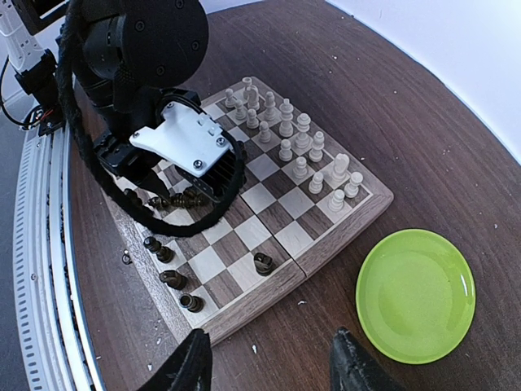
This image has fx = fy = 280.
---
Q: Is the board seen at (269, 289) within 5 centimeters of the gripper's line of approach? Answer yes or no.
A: No.
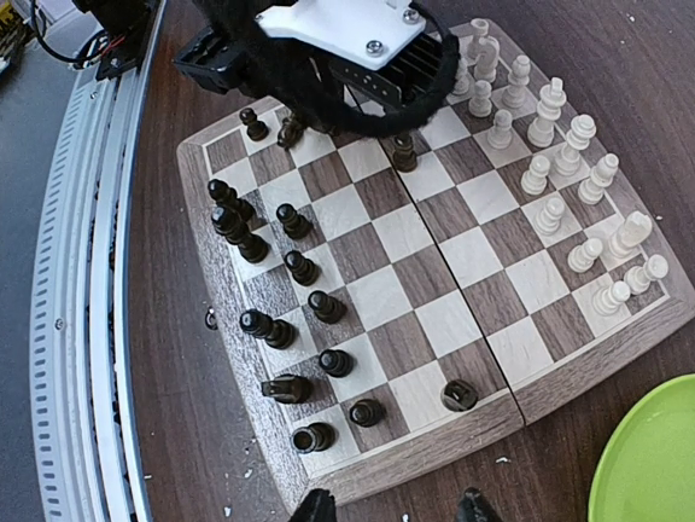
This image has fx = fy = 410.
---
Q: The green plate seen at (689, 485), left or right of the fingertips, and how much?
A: 19.7 centimeters right.
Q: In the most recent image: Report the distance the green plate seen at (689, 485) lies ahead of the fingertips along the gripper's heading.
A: Roughly 6.7 centimeters.
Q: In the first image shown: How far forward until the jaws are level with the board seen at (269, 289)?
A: Roughly 13.5 centimeters.
